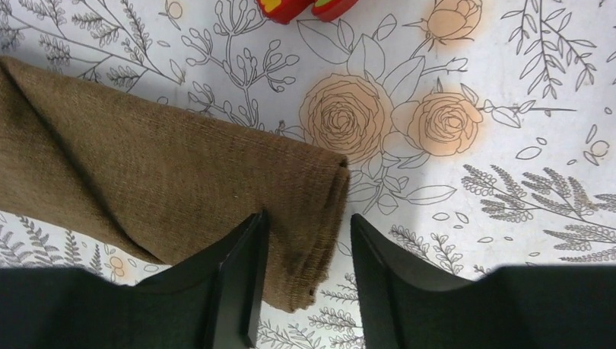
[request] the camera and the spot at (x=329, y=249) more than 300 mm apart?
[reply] No.
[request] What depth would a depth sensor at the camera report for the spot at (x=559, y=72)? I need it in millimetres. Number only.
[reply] 116
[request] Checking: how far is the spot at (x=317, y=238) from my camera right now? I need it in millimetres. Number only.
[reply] 136
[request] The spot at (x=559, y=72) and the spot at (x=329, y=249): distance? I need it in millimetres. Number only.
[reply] 110
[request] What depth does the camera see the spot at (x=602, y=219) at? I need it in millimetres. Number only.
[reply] 126
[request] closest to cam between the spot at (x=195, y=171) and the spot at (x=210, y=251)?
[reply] spot at (x=210, y=251)
